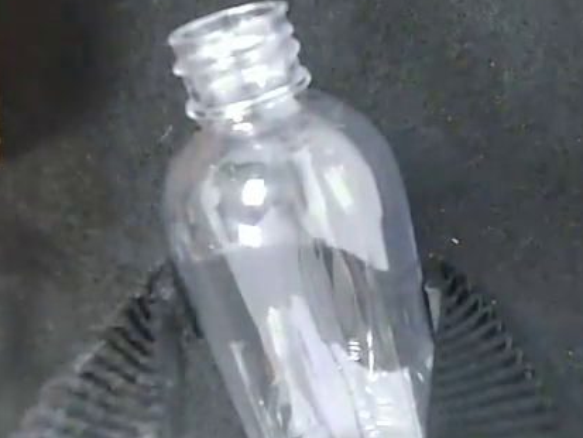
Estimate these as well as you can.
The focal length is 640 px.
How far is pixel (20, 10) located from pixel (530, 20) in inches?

4.6

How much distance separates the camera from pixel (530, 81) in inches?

5.9

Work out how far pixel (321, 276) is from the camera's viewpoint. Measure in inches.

5.2

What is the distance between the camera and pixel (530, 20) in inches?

5.8

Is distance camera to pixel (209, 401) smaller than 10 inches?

yes

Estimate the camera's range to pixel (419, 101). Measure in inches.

5.9

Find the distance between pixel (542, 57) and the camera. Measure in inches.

5.8

